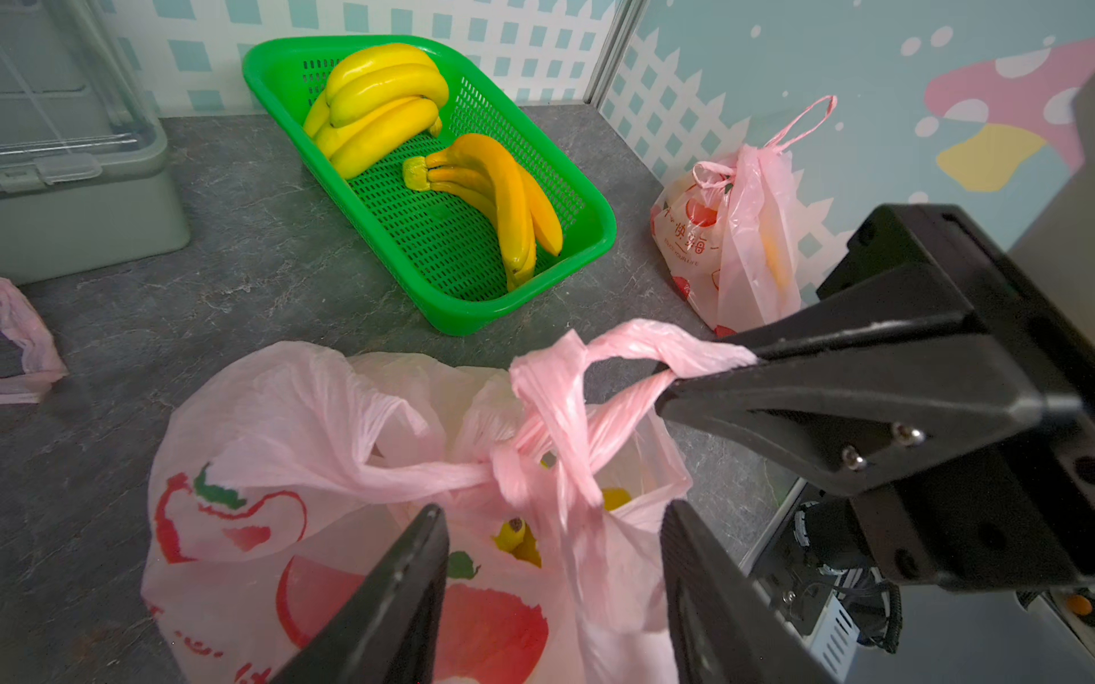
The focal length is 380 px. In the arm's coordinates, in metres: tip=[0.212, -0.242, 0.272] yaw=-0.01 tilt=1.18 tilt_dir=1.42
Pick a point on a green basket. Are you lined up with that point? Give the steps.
Green basket: pixel (462, 320)
Spot straight below the gripper: (440, 624)
Offset right in the image ≈ -0.027 m (measured parallel to the ground, though from here the point appears right of the landing spot)
Offset up in the image ≈ 0.189 m
Image right, in the arm's axes = (cos(yaw), sin(yaw)) = (cos(-0.01), sin(-0.01)) = (1.000, -0.010)
Image up, in the arm's axes = (-sin(yaw), cos(yaw)) = (0.010, 1.000)
Move = offset right × image right + offset up × image up = -0.027 × (1.000, -0.010) + 0.189 × (0.010, 1.000) = (-0.025, 0.189) m
Goal = tip + move = (0.212, -0.242) + (-0.025, 0.189) = (0.187, -0.053) m
Distance to move = √((-0.025)² + 0.189²) = 0.191 m
Lined up (within 0.02 m)? 0.191 ≥ 0.02, so no
